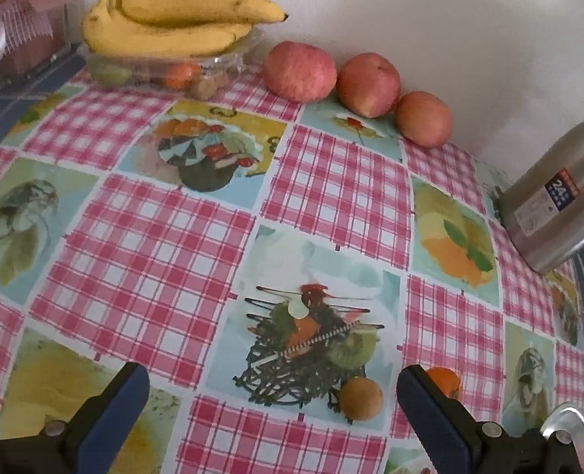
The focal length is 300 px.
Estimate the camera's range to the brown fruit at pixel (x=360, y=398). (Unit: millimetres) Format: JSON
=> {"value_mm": 144}
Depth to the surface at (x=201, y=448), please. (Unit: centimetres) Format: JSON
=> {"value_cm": 12.5}
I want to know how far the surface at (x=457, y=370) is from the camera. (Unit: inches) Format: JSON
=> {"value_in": 7.4}
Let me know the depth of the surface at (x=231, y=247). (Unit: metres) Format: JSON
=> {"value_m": 0.194}
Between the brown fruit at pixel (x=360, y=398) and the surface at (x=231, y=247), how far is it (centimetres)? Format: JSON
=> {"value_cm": 12.3}
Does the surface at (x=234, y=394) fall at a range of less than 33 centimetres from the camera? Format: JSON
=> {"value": true}
